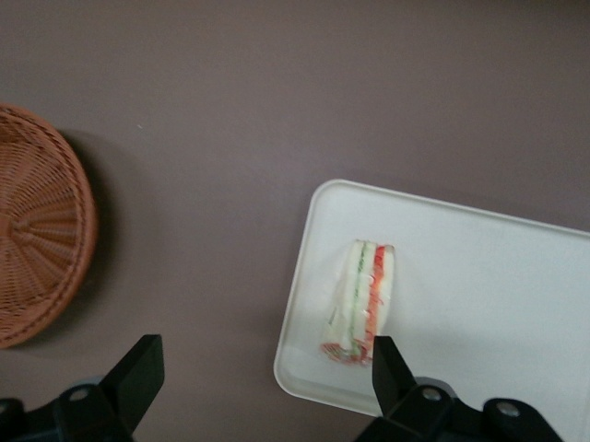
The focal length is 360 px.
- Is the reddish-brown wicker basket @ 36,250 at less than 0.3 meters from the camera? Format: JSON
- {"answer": false}
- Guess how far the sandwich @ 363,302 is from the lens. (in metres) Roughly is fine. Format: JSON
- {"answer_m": 0.40}
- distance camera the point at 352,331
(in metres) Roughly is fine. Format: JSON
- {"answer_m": 0.40}
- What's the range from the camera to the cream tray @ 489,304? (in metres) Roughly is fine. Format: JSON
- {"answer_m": 0.42}
